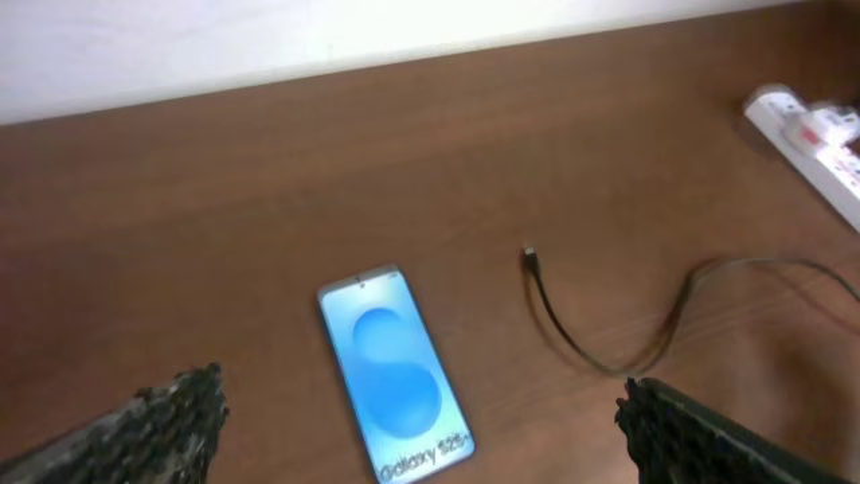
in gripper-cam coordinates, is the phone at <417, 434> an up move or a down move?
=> Down.
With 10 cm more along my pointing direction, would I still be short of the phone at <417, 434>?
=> Yes.
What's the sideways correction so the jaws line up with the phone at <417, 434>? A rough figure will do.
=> 1 cm left.
